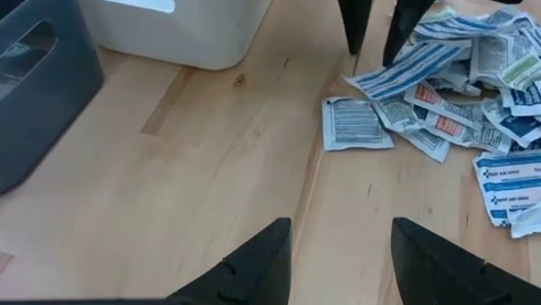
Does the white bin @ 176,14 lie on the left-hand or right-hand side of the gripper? From what I can see, left.
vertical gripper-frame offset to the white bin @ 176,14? The white bin @ 176,14 is 2.8 inches up.
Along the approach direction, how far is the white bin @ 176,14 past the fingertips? Roughly 5.9 inches.
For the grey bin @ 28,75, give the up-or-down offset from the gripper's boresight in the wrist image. 1.5 inches up.
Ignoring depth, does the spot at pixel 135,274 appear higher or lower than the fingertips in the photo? In the photo, the spot at pixel 135,274 appears lower than the fingertips.
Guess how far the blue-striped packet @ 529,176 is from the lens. Somewhere near 9.1 inches.
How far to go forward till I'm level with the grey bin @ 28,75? 3.7 inches more.
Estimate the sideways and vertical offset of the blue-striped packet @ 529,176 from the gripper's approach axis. Go 5.2 inches right and 1.1 inches down.
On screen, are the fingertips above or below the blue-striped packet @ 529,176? In the photo, the fingertips are below the blue-striped packet @ 529,176.
